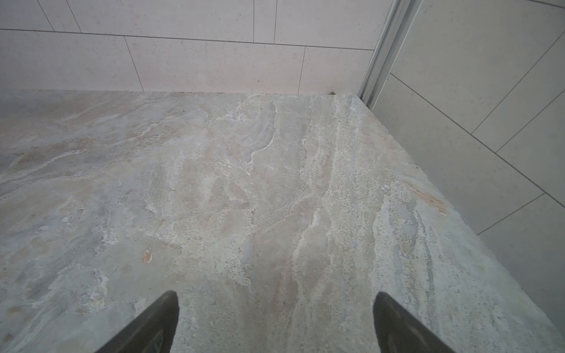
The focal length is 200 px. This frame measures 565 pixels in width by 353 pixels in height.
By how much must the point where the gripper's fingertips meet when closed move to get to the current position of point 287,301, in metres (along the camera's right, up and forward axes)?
(0.010, -0.036, 0.066)

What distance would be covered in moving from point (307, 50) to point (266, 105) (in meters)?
0.130

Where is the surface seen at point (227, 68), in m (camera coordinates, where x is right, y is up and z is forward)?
(-0.089, 0.210, 0.375)

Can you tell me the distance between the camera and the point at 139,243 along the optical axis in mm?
183

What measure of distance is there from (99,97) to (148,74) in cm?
9.1

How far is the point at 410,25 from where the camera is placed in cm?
32.5

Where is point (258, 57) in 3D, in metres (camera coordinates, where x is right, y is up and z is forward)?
(-0.029, 0.227, 0.372)

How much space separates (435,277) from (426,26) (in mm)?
337

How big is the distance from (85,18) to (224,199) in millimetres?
343

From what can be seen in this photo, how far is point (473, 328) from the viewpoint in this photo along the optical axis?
0.159 meters

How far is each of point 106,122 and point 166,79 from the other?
12.8 cm

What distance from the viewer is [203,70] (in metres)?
0.370

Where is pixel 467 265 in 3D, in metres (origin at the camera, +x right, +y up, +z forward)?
(0.191, -0.072, 0.194)

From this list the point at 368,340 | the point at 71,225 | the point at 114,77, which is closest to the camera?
the point at 368,340

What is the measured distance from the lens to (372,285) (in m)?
0.173

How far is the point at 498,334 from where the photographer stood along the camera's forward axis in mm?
158

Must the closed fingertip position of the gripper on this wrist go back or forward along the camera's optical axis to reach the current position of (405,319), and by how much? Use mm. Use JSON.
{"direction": "back", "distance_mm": 22}

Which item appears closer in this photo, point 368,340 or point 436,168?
point 368,340

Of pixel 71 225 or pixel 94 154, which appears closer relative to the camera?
pixel 71 225

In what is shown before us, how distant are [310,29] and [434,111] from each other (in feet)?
0.799

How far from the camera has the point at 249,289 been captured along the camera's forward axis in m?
0.164

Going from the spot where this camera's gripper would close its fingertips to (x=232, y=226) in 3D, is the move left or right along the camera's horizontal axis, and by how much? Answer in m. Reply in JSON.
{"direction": "left", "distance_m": 0.043}

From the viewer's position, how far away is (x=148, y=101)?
0.349m

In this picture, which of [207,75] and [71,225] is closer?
[71,225]

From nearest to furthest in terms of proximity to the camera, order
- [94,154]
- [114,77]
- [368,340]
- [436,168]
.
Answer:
[368,340]
[94,154]
[436,168]
[114,77]

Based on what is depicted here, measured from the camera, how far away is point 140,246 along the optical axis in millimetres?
181

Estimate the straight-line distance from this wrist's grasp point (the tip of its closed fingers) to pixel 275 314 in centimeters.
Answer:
7.2
